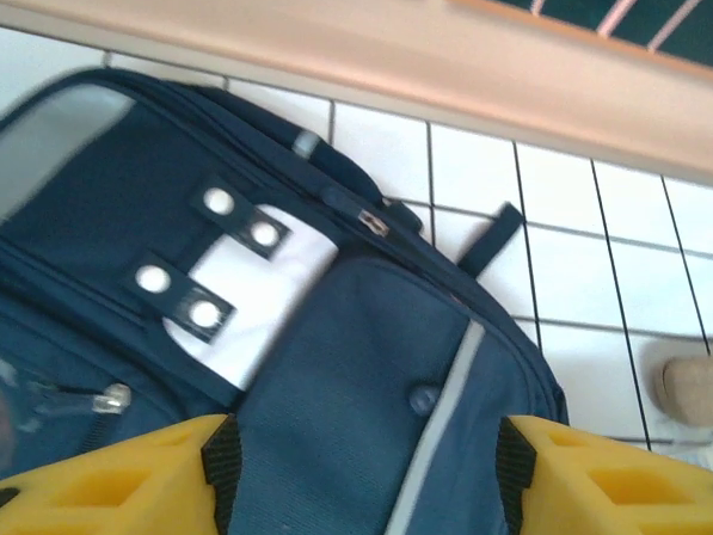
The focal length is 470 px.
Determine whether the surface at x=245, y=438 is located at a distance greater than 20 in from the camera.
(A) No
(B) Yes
(A)
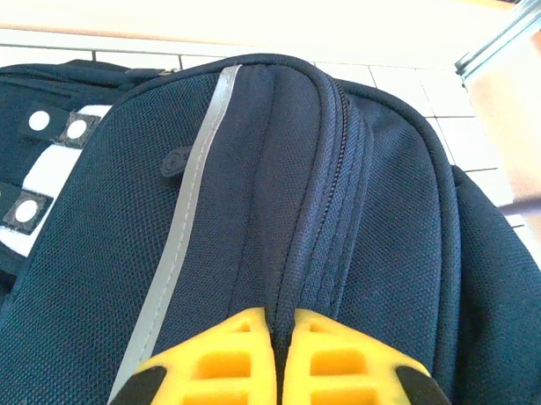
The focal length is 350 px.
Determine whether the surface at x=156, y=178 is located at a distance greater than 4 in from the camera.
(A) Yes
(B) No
(A)
